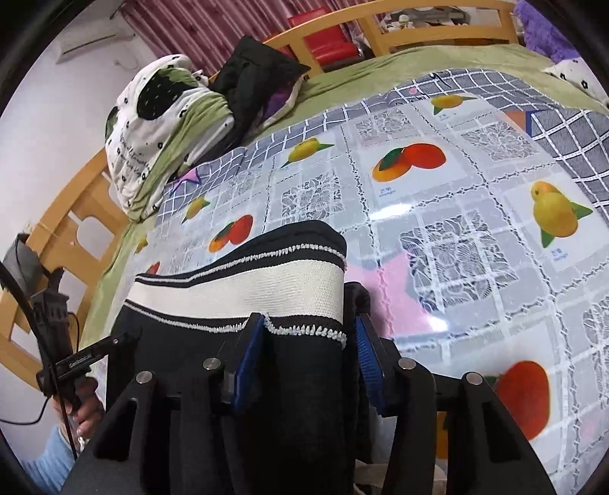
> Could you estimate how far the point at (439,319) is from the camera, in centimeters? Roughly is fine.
13 cm
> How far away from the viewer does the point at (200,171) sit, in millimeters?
553 mm
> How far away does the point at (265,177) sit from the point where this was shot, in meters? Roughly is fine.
0.35 m
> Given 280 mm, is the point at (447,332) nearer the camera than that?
yes
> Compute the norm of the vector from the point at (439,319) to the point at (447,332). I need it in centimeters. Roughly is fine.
1 cm
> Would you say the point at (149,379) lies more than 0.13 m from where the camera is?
no
